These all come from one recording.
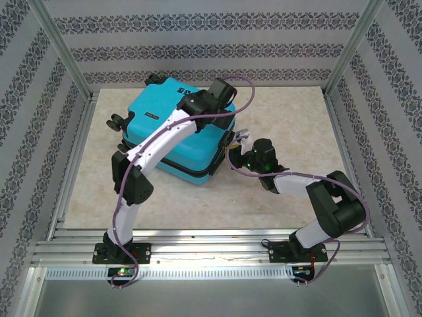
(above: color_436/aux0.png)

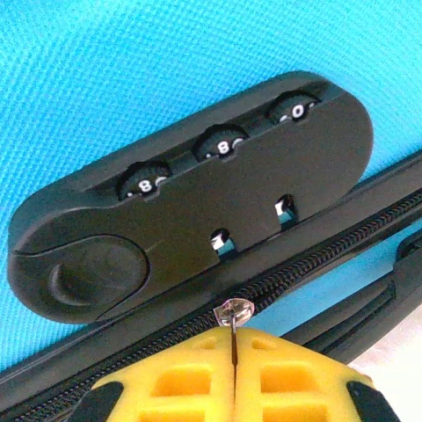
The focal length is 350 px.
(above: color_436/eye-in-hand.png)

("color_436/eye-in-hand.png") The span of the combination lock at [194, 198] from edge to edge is 0.032m.
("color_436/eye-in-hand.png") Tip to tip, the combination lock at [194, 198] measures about 0.080m.
